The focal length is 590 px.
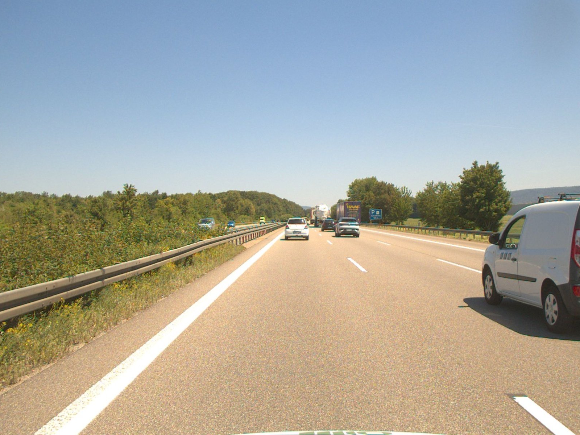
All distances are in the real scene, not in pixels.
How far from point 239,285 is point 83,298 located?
5021 millimetres

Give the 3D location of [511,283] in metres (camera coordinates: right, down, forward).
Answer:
(3.73, 1.05, 9.72)

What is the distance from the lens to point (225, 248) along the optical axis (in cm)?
2410

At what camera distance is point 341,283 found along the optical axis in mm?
13864

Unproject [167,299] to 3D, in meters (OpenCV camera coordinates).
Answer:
(-2.31, 1.48, 11.18)

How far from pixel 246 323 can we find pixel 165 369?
8.36ft

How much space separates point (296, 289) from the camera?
12.7 m

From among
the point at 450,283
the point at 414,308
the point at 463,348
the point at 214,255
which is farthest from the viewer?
the point at 214,255

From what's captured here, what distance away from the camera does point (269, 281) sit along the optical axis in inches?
566

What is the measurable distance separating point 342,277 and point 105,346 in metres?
8.89

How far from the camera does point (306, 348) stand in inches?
274

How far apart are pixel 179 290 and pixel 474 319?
20.3 feet

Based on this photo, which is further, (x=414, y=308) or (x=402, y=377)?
(x=414, y=308)

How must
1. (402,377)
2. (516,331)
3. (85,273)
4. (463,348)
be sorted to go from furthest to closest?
(85,273) > (516,331) > (463,348) > (402,377)

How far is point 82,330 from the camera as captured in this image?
758 cm

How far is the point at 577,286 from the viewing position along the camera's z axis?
7.35 metres

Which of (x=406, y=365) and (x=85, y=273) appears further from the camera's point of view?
(x=85, y=273)

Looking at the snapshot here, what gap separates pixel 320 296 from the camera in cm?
1157

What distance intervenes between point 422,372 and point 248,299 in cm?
589

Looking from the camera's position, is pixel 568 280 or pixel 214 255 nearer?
pixel 568 280

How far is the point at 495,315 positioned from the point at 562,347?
91.1 inches

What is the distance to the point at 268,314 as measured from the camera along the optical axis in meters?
9.22

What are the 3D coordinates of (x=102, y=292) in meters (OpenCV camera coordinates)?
(-3.01, 1.15, 9.56)
